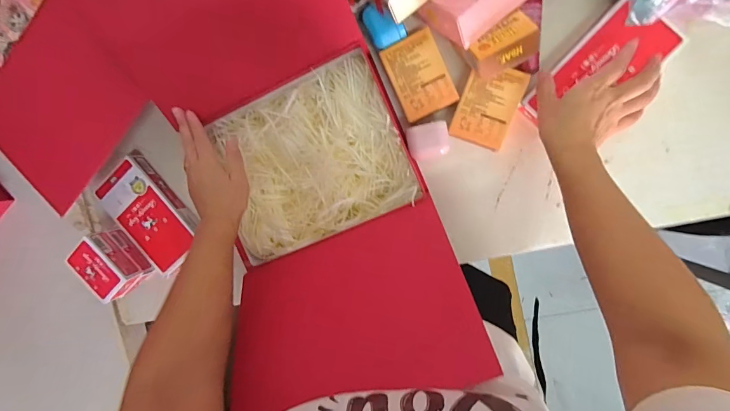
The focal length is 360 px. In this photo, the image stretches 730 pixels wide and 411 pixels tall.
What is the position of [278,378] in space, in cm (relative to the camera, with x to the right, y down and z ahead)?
(-8.8, 17.6, 36.4)

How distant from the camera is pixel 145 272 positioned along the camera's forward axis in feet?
1.743

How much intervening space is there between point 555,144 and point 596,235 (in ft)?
0.334

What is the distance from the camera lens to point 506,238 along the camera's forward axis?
0.502 m

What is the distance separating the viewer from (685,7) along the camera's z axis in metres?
0.408

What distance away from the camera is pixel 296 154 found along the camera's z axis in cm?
48.0

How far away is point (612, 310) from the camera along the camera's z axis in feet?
1.022

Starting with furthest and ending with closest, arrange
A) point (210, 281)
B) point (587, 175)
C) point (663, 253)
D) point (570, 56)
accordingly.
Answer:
1. point (570, 56)
2. point (210, 281)
3. point (587, 175)
4. point (663, 253)

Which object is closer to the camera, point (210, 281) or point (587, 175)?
point (587, 175)

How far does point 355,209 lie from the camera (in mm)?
490

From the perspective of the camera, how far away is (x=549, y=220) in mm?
492

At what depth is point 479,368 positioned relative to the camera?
0.305 meters

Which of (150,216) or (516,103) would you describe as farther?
(150,216)

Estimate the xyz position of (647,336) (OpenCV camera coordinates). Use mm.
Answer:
(220, 102, 279)

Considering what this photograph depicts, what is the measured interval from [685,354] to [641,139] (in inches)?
12.23

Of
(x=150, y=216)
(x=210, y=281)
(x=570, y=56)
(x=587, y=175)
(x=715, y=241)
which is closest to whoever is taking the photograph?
(x=587, y=175)

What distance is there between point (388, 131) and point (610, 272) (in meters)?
0.267

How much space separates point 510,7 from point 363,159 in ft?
0.791

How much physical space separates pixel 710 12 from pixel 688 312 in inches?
14.27

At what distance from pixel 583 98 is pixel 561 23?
0.163 meters

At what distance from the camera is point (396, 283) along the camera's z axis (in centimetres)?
38.9

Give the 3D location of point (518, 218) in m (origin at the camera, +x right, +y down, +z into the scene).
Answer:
(0.214, 0.018, 0.499)
